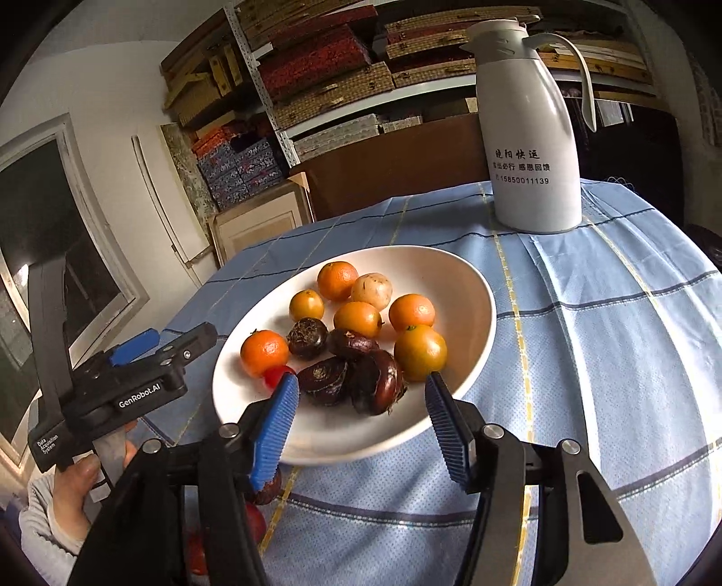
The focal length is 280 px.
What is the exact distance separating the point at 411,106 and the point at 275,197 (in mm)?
745

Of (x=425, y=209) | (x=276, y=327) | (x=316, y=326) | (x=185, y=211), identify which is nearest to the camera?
(x=316, y=326)

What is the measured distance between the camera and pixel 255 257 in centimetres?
60.2

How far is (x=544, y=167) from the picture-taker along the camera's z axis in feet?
0.822

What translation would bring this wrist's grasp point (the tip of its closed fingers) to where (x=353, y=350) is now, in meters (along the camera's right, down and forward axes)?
(-0.008, -0.006, 0.064)

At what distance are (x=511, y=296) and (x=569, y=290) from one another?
6.2 centimetres

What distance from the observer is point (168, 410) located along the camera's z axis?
0.874 ft

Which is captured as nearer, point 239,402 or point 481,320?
point 481,320

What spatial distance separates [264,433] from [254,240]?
138.1cm

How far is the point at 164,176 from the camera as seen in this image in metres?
1.085

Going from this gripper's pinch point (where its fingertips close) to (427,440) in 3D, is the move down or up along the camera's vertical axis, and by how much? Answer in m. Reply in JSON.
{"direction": "down", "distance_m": 0.049}

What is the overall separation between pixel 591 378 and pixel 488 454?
142mm

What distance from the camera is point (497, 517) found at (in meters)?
0.044

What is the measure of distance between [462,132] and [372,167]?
16.13 inches

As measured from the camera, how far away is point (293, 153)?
1130 millimetres

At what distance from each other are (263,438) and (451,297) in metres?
0.209

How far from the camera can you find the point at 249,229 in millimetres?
1286

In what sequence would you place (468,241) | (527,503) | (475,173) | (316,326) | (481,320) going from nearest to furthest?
(527,503) → (481,320) → (316,326) → (468,241) → (475,173)

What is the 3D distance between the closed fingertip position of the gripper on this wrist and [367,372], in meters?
0.042

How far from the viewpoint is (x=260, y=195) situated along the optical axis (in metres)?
1.212

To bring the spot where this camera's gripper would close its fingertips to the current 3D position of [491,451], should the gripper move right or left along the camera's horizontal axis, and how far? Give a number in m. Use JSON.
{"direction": "right", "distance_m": 0.037}

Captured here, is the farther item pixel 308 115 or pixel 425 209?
pixel 308 115

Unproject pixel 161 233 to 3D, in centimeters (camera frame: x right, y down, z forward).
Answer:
(-103.8, -38.2, 112.2)

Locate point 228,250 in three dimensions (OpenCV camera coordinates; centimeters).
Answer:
(-73.1, -31.0, 136.8)

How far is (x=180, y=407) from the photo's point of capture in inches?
10.46

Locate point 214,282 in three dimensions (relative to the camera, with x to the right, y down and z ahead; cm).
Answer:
(-34.1, -5.7, 57.1)

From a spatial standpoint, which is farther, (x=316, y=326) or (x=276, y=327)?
(x=276, y=327)
